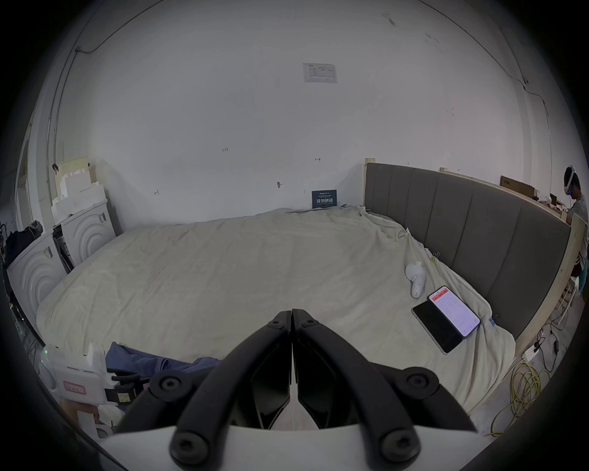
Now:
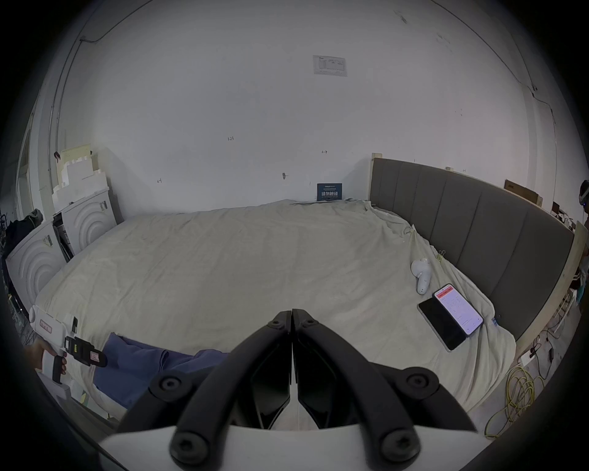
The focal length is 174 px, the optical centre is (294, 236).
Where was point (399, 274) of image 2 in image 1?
[393, 279]
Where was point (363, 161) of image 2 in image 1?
[356, 167]
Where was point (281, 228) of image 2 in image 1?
[277, 237]
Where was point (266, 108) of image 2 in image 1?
[258, 118]
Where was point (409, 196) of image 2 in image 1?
[402, 200]
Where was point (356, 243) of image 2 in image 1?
[351, 249]
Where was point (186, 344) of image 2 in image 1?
[185, 353]
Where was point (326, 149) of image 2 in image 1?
[320, 156]
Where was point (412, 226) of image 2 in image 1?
[407, 230]
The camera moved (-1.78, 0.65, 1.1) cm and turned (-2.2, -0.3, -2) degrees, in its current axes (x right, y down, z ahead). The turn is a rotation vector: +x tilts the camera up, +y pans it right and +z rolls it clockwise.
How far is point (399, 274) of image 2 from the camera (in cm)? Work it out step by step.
Same point in image 1: (393, 279)
Lens distortion: too large to triangulate
Estimated depth: about 44.0 cm
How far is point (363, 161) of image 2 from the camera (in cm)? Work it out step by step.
Same point in image 1: (356, 167)
Lens distortion: too large to triangulate
Estimated depth: about 108.8 cm
